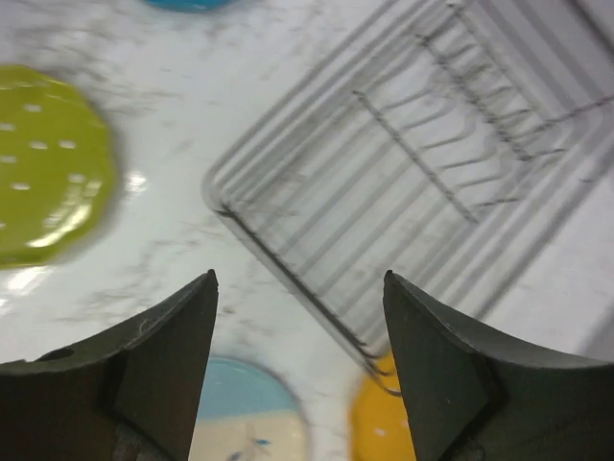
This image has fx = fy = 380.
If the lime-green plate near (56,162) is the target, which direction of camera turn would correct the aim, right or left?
left
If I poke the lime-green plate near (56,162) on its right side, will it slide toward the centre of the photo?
no
